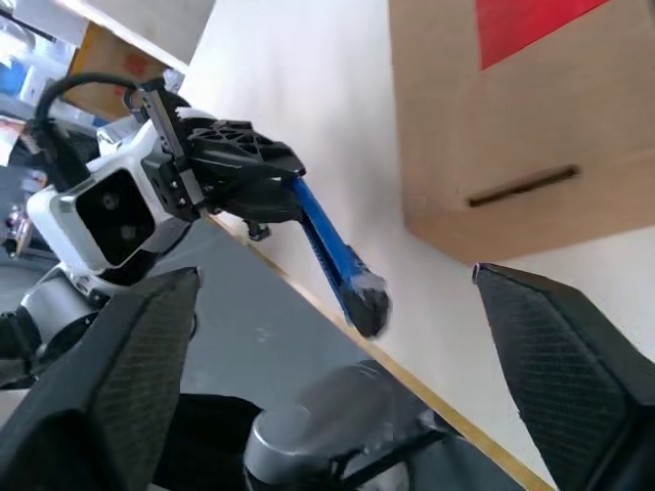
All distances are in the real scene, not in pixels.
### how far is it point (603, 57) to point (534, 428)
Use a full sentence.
From point (603, 57) to point (534, 428) it is 12 centimetres.

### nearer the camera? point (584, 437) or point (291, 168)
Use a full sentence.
Comparing how far point (584, 437) and point (291, 168) are from the camera, the nearer is point (584, 437).

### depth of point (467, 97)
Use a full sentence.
Point (467, 97) appears at a camera distance of 16 centimetres.

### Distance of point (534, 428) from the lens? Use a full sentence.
From the lens, point (534, 428) is about 8 centimetres away.

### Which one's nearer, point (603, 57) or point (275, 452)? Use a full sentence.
Comparing how far point (603, 57) and point (275, 452) are from the camera, the nearer is point (603, 57).

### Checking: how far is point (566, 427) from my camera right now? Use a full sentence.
The image puts point (566, 427) at a depth of 7 centimetres.

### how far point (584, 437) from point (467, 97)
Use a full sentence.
As the crow flies, point (584, 437) to point (467, 97) is 14 centimetres.

